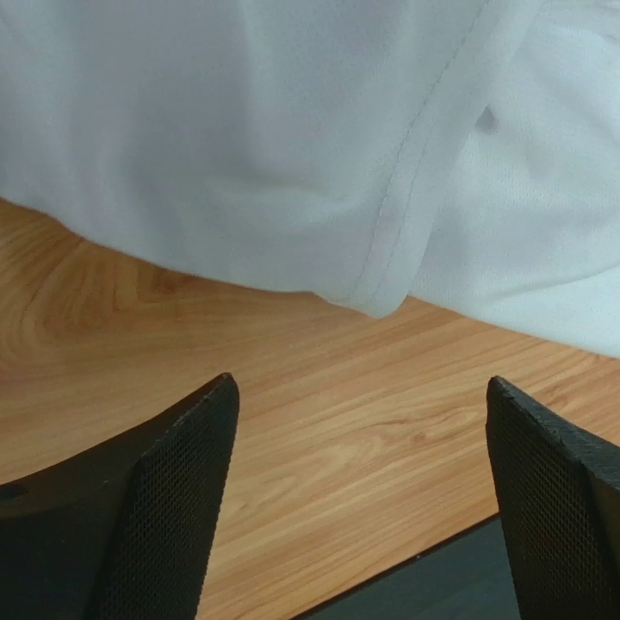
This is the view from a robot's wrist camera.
**quick check: the white cloth seen at (572,201) left or right of the tool tip**
right

**After a 3 inches push forward along its pointing axis, is the end effector still shy of the white cloth seen at (572,201)? Write 1 for yes and 0 for no.**
0

